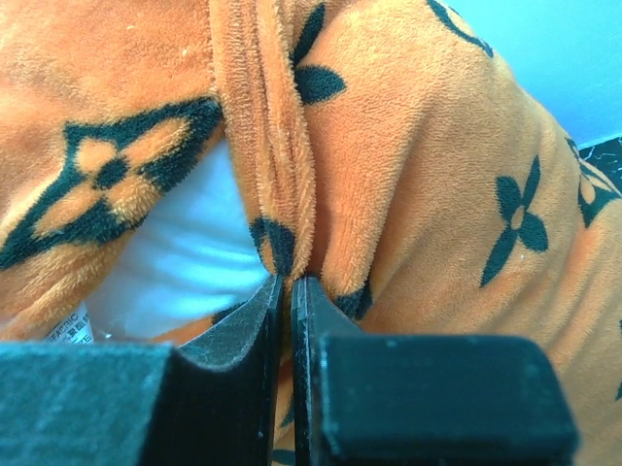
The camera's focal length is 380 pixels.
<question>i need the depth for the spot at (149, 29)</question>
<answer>13.5 centimeters.</answer>
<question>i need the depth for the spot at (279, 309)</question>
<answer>11.8 centimeters.</answer>
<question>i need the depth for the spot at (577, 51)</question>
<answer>49.2 centimeters.</answer>
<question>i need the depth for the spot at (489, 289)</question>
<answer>17.0 centimeters.</answer>
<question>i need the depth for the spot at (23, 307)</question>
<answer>13.1 centimeters.</answer>
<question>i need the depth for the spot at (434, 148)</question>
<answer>14.4 centimeters.</answer>
